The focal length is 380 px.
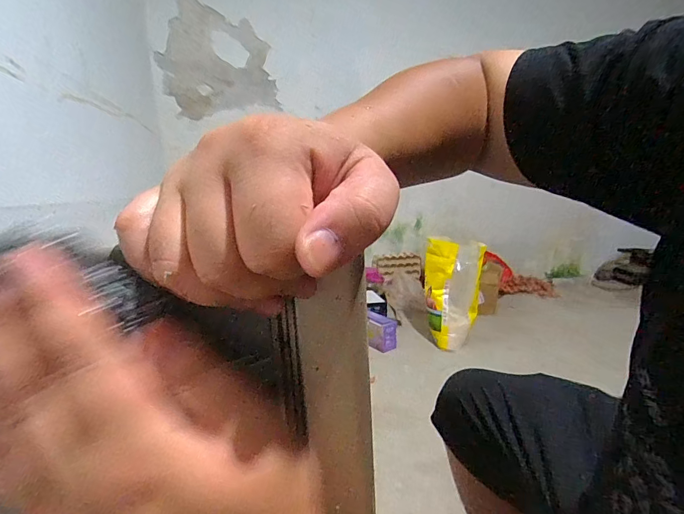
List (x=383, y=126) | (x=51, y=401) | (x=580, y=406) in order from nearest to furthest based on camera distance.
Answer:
(x=51, y=401)
(x=383, y=126)
(x=580, y=406)

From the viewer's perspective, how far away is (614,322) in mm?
2169

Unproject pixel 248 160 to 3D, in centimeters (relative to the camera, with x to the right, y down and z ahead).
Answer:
(-3.3, -3.5, 13.6)

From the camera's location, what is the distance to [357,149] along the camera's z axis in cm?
16.1

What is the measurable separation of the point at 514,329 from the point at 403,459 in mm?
1124

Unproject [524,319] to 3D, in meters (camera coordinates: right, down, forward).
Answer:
(1.039, 0.351, 2.191)

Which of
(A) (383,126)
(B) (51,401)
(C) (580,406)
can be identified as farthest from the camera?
(C) (580,406)

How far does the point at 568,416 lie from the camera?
57.4cm

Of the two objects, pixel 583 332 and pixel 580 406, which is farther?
pixel 583 332

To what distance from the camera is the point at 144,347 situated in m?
0.150

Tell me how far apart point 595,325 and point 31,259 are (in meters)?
2.529

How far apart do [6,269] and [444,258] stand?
1806 millimetres

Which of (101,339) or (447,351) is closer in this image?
(101,339)

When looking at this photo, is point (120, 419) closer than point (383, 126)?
Yes

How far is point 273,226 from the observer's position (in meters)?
0.131

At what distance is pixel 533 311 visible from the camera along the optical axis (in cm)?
232.4

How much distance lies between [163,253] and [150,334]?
3.5cm

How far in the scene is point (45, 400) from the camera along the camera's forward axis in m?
0.137

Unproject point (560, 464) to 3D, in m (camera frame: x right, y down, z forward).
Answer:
(0.300, 0.284, 0.534)

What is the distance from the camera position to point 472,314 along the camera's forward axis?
1.871 metres

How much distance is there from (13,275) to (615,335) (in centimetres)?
242.4

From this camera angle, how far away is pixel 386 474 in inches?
45.58

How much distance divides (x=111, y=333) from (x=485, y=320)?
2.171 meters
